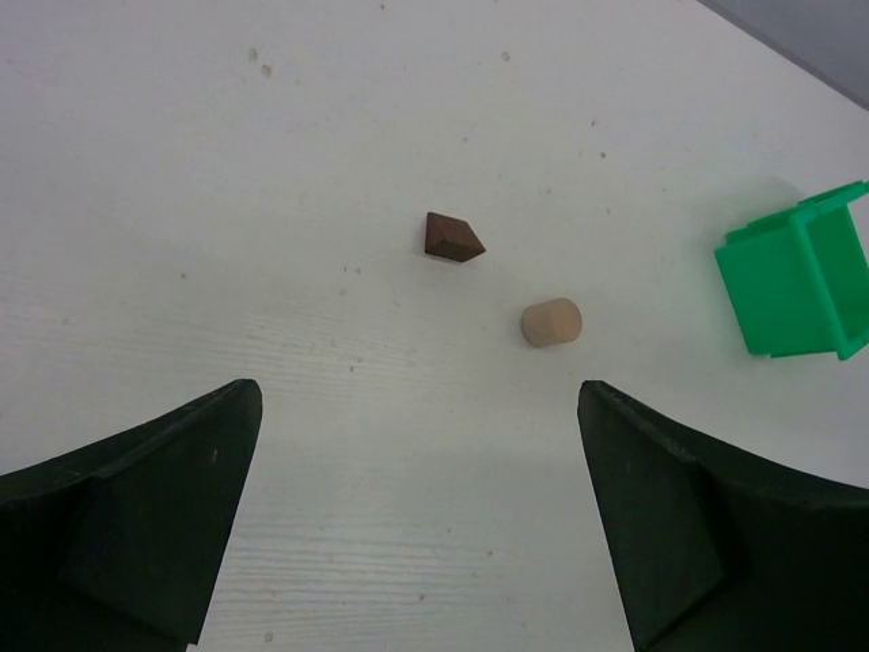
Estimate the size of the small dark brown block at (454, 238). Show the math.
True size ≈ 3.7 cm
Endpoints: (426, 232), (483, 246)
Size in pixels = √((483 - 426)² + (246 - 232)²) = 59 px
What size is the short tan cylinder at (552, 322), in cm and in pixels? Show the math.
True size ≈ 3.8 cm
Endpoints: (523, 330), (580, 316)
Size in pixels = √((580 - 523)² + (330 - 316)²) = 59 px
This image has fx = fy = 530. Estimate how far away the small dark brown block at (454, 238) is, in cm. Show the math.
Depth = focal length × true size / size in pixels = 530 × 3.7 / 59 = 33.2 cm
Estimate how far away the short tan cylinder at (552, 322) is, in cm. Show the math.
Depth = focal length × true size / size in pixels = 530 × 3.8 / 59 = 34.1 cm
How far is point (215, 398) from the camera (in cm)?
12.9
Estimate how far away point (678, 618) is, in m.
0.09
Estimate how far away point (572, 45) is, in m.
0.42
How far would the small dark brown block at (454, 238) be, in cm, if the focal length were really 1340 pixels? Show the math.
Depth = focal length × true size / size in pixels = 1340 × 3.7 / 59 = 84.0 cm
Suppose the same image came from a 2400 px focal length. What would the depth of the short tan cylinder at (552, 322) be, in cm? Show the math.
Depth = focal length × true size / size in pixels = 2400 × 3.8 / 59 = 154.6 cm
